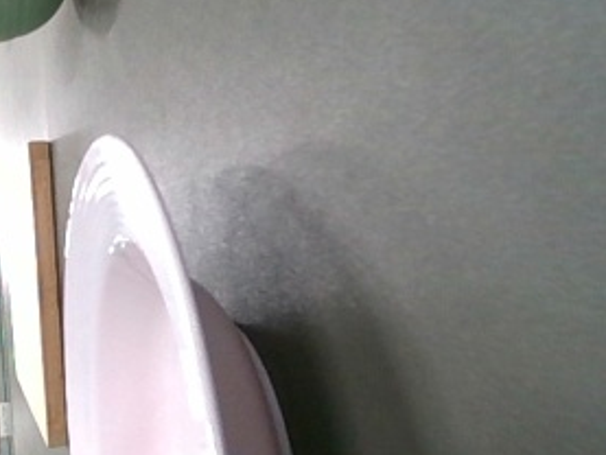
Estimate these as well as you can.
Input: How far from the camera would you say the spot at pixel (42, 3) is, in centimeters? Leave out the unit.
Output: 45.4
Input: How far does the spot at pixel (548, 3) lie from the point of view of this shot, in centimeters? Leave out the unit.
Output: 12.3
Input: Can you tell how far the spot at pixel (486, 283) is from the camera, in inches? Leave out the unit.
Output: 5.4
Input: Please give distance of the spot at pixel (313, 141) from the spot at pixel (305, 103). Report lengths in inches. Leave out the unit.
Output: 0.4
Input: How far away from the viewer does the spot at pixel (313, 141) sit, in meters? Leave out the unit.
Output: 0.194
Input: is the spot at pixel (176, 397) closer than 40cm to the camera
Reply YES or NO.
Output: YES
